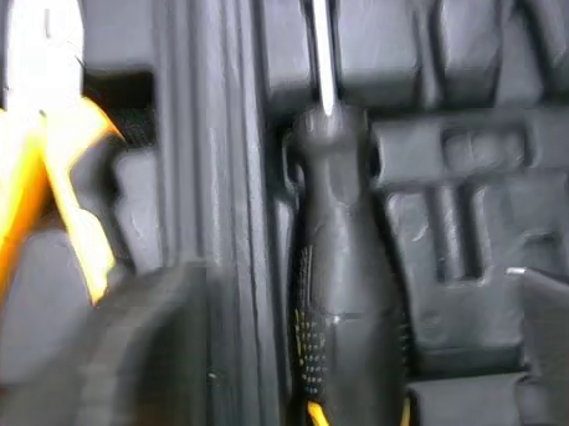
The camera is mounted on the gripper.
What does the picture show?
A blurry close-up of a black molded tool case holding a black-handled screwdriver and part of an orange-and-black handled tool that looks like pliers.

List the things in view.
Screwdriver, orange-handled pliers, black tool case, dark gripper parts

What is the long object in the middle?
A black-handled screwdriver

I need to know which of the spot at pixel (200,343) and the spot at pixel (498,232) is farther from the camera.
the spot at pixel (498,232)

